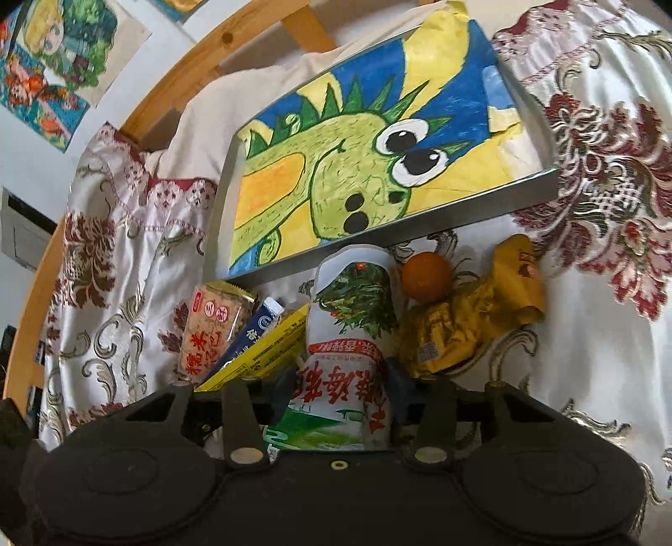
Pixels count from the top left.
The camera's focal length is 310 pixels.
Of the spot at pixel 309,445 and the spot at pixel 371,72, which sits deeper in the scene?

The spot at pixel 371,72

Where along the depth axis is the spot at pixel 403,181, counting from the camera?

25.0 centimeters

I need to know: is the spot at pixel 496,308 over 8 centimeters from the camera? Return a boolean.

True

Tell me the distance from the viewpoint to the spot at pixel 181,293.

36.1 centimeters

